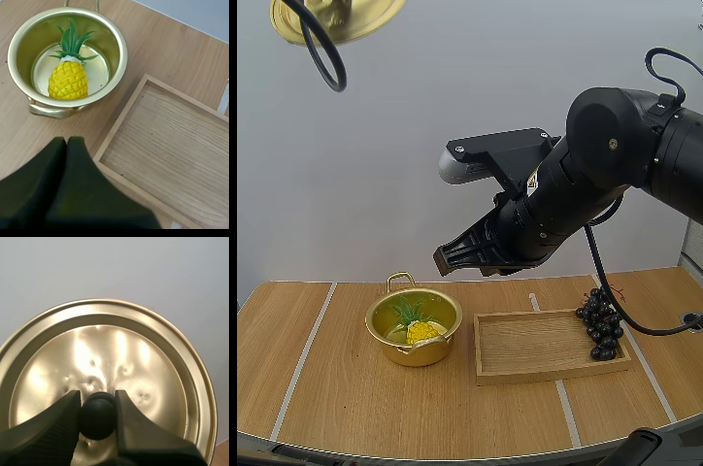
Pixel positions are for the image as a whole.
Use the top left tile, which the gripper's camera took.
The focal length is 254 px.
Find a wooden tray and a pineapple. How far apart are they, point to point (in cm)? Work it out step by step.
Wooden tray: at (192, 148), depth ≈ 35.6 cm
Pineapple: at (67, 79), depth ≈ 34.5 cm
Difference across the image ≈ 20.1 cm
Depth difference = 35.6 - 34.5 = 1.1 cm
Total distance = sqrt(difference across the image^2 + depth difference^2) = sqrt(20.1^2 + 1.1^2) = 20.1 cm
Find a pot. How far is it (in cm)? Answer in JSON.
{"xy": [121, 59], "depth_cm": 34.9}
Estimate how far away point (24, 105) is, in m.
0.39
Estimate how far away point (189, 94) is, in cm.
40.5
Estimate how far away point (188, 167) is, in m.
0.34
